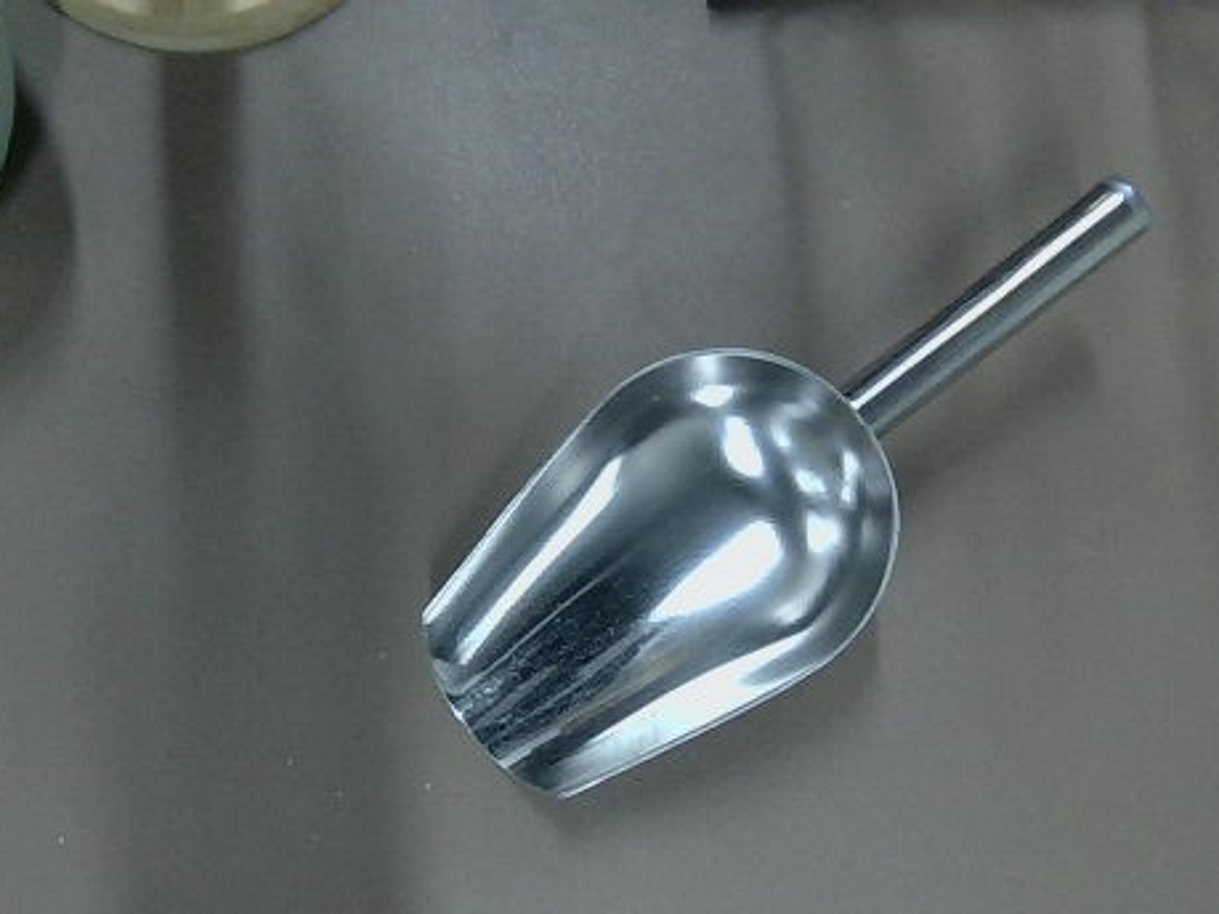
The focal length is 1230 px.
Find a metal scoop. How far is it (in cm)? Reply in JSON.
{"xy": [659, 569], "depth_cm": 36.0}
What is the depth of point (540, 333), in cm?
38.8
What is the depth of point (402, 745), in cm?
38.2
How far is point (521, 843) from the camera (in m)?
0.38
